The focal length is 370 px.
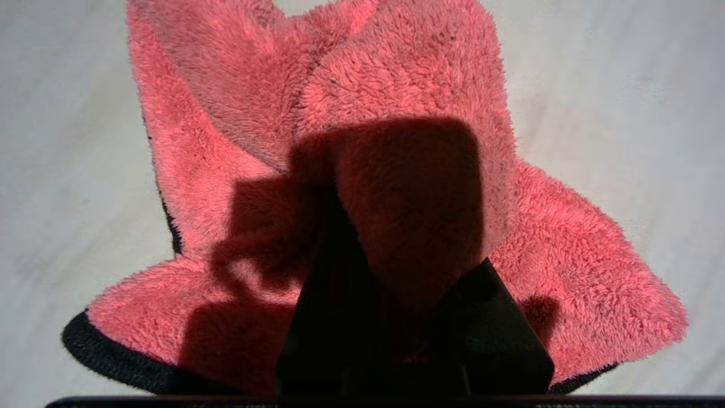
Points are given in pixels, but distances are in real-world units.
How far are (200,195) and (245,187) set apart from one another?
0.048ft

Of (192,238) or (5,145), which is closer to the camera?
(192,238)

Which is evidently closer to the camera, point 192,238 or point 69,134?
point 192,238

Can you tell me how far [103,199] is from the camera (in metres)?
0.155

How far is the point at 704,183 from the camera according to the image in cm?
15.8

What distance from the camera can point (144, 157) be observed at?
0.157 metres

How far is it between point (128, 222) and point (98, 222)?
0.52 inches

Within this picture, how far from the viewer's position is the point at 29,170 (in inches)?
6.09

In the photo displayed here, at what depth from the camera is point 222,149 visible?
0.119 meters

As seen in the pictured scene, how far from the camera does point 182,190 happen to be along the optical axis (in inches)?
4.58

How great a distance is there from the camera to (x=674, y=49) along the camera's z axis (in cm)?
16.0

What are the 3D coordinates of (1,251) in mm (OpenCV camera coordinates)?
(-156, 20, 156)

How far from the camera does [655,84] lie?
0.160 meters

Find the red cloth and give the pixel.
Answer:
[362,170]

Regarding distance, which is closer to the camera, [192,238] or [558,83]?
[192,238]

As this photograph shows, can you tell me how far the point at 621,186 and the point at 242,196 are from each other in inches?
6.19

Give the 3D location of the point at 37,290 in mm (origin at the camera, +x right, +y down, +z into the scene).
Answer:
(-143, 37, 158)

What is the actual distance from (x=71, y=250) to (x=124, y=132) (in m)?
0.056
